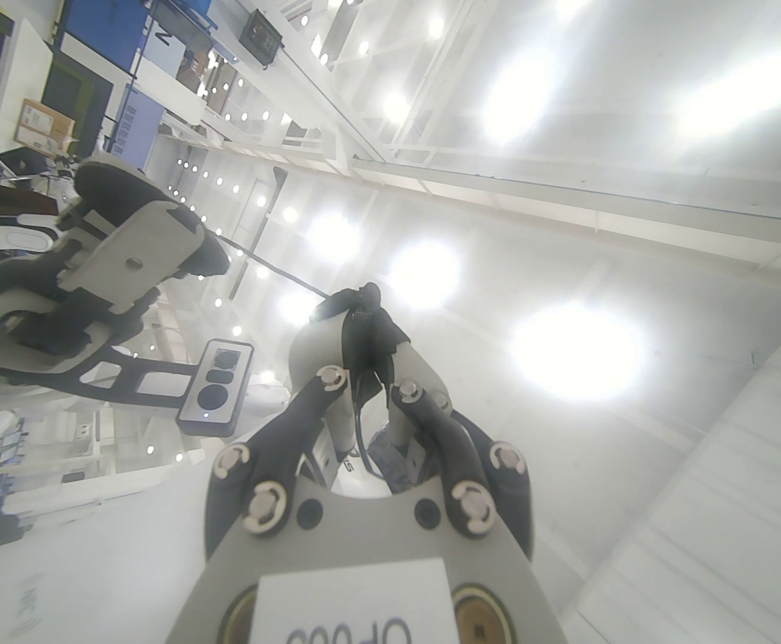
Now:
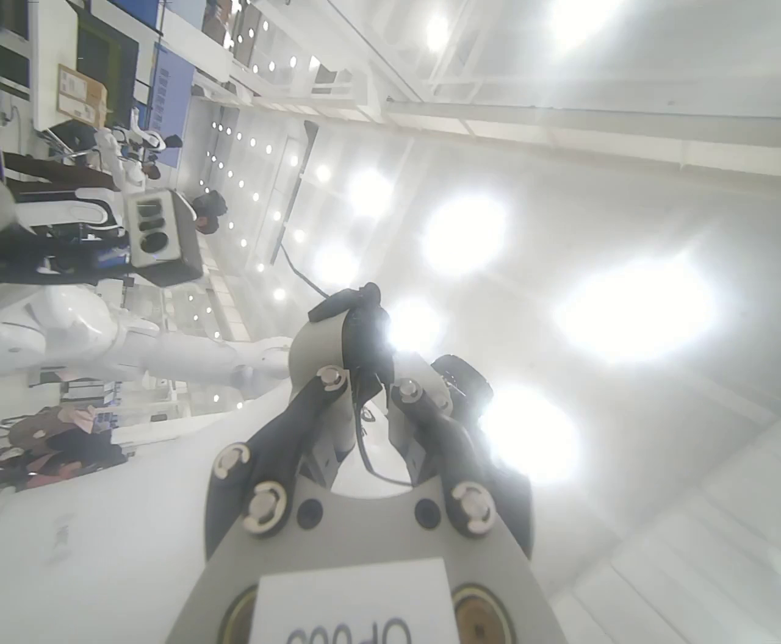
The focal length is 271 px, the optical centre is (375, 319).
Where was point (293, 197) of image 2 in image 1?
[258, 235]
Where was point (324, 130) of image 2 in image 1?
[293, 176]
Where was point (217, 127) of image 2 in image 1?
[183, 164]
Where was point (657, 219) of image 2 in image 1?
[581, 271]
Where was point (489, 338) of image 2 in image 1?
[450, 374]
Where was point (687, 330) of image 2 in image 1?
[615, 366]
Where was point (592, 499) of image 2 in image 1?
[553, 536]
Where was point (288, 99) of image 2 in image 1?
[259, 146]
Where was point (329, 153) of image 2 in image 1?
[296, 198]
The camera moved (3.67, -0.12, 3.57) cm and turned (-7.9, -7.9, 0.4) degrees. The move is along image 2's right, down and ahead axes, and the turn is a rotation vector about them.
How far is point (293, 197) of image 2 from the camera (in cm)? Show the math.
Match in image 1: (258, 235)
Lens distortion: small
Corrected for the turn = (258, 235) rotated by (7.9, 7.9, -0.4) degrees = (295, 198)
Shift in x = 295 - 293 = 2 px, too small to triangulate
Estimated depth ≈ 599.0 cm
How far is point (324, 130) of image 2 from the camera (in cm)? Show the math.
Match in image 1: (293, 176)
Lens distortion: small
Corrected for the turn = (293, 176) rotated by (7.9, 7.9, -0.4) degrees = (326, 131)
Shift in x = 326 - 324 = 2 px, too small to triangulate
Estimated depth ≈ 579.6 cm
